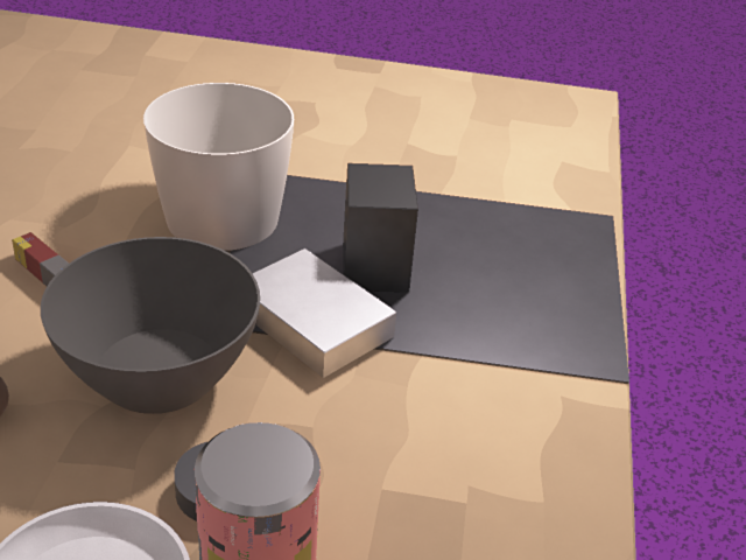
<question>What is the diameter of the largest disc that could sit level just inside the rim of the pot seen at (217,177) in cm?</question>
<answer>13.1cm</answer>
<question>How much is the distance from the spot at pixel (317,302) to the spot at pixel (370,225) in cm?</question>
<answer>8.1cm</answer>
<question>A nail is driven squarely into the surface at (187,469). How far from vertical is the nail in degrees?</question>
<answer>0°</answer>
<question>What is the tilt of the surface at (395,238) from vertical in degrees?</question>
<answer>0°</answer>
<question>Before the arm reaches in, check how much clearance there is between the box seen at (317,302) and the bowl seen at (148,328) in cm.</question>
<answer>3.1cm</answer>
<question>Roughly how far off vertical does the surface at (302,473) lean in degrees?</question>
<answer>90°</answer>
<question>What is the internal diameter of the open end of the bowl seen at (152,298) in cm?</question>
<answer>15.7cm</answer>
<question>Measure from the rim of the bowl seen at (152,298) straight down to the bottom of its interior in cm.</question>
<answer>6.9cm</answer>
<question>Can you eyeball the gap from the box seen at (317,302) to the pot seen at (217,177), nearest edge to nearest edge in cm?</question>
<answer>5.8cm</answer>
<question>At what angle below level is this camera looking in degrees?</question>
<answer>37°</answer>
